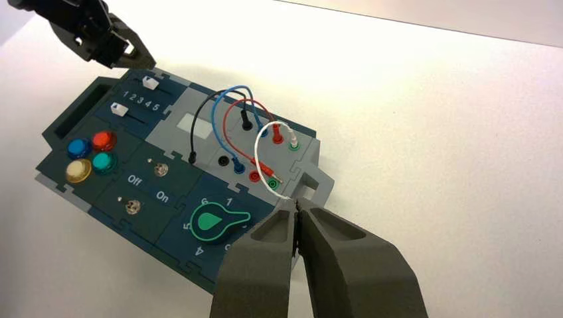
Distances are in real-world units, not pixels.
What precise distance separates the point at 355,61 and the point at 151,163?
0.39 metres

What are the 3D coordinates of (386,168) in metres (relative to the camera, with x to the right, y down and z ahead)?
(0.162, 0.012, 0.417)

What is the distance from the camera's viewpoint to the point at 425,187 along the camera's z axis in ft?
1.31

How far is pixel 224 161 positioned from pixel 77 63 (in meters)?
0.46

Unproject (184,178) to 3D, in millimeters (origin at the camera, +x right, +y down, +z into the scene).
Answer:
(-112, 22, 342)

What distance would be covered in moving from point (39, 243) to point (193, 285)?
25.0cm

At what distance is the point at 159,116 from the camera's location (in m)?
0.39

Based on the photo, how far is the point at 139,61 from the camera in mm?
378

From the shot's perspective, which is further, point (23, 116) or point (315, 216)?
point (23, 116)

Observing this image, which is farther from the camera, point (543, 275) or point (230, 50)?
point (230, 50)

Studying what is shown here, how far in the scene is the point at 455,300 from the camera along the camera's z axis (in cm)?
33.5

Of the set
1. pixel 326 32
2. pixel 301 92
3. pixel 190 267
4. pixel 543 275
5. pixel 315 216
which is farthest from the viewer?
pixel 326 32

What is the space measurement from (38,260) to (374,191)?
493mm

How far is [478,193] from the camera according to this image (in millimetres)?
388

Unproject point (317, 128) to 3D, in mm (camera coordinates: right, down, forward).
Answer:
(65, -51, 457)

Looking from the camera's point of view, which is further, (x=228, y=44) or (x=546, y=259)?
(x=228, y=44)

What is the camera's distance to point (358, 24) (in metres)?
0.55

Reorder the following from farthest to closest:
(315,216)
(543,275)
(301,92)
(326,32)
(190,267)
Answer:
(326,32)
(301,92)
(543,275)
(190,267)
(315,216)

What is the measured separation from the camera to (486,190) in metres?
0.39

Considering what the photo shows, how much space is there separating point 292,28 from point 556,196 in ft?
1.66

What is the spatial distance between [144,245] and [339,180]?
0.27 meters

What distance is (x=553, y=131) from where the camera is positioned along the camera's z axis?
0.42 meters

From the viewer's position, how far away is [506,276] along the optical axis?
1.121 ft
